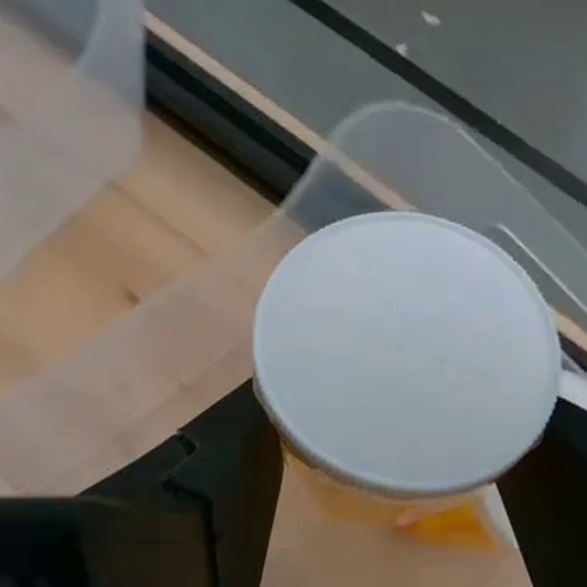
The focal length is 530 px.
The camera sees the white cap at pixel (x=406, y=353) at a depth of 76 millimetres.
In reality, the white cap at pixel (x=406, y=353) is 45 millimetres wide.
